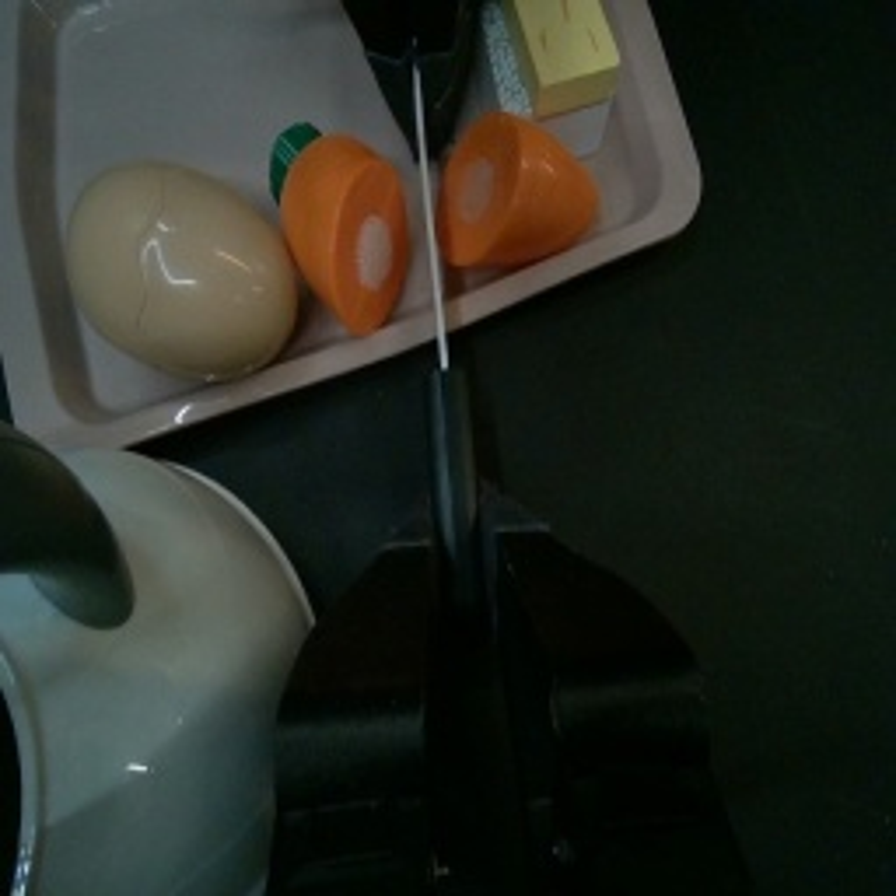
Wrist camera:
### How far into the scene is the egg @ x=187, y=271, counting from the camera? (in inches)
Around 5.7 inches.

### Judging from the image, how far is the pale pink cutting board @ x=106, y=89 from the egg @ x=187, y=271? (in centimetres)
It's about 9.8 centimetres.

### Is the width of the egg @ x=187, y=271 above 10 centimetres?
no

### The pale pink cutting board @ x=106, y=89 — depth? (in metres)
I'd estimate 0.197 metres.

